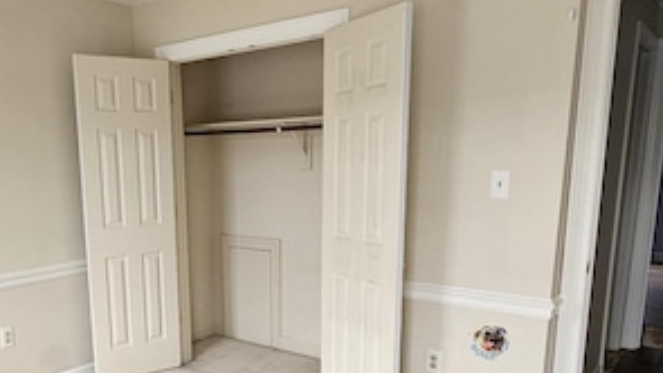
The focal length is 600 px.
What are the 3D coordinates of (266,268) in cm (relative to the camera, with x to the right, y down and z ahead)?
(-47, 59, 416)

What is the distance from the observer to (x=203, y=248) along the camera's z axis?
13.9 ft

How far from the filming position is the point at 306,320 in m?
4.02

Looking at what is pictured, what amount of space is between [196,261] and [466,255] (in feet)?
7.08

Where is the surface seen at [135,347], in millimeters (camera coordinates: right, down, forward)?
(-1218, 999, 3466)

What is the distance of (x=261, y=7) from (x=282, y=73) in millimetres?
817

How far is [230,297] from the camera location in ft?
14.2

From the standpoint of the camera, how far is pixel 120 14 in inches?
143

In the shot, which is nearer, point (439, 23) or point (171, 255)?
point (439, 23)

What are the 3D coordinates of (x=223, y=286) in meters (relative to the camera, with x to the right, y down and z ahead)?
(-0.82, 0.76, 4.37)

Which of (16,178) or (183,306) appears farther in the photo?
(183,306)

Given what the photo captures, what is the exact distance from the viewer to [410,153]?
283cm

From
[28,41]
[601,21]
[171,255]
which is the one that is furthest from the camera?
[171,255]

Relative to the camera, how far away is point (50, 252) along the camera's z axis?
10.4ft

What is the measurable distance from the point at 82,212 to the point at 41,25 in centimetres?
104

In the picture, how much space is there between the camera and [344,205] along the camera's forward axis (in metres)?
2.90

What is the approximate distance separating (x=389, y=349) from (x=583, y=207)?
0.96m

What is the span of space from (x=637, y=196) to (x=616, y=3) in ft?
6.93

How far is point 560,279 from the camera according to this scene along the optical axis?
8.68ft

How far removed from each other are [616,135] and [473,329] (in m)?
1.60

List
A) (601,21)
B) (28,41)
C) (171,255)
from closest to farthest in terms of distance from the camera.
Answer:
(601,21)
(28,41)
(171,255)

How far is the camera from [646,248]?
14.3 ft

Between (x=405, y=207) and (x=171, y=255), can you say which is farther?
(x=171, y=255)
